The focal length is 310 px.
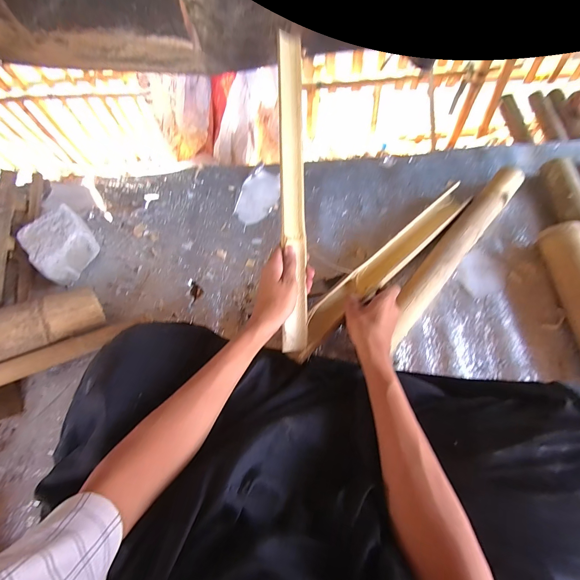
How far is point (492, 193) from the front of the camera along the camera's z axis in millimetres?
648

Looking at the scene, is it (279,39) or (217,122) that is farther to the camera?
(217,122)

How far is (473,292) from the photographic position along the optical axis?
612 mm

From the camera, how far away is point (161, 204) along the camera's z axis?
0.763m

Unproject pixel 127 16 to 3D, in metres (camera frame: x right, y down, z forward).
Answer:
(-0.435, -0.733, 0.839)

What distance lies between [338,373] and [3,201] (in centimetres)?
78.6

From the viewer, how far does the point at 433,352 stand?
1.907ft

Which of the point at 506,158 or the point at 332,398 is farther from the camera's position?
the point at 506,158

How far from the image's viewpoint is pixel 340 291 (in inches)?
21.99

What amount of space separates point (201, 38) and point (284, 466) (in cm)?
109.2

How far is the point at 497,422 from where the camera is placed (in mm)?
394

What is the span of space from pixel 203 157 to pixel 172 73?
0.340m

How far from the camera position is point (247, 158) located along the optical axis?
1328 millimetres

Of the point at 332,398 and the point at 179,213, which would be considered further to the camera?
the point at 179,213

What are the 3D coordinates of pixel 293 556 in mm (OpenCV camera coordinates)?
(4, 279, 328)

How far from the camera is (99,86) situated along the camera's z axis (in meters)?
1.271

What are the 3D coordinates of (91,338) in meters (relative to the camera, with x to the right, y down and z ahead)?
(-0.372, 0.090, 0.587)

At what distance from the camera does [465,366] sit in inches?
22.30

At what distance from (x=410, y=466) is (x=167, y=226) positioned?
0.670m

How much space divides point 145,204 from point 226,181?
8.04 inches

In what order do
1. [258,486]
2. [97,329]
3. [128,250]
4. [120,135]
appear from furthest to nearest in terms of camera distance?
[120,135], [128,250], [97,329], [258,486]

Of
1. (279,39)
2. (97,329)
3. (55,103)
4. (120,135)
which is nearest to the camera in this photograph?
(279,39)

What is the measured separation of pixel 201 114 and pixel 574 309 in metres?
1.263
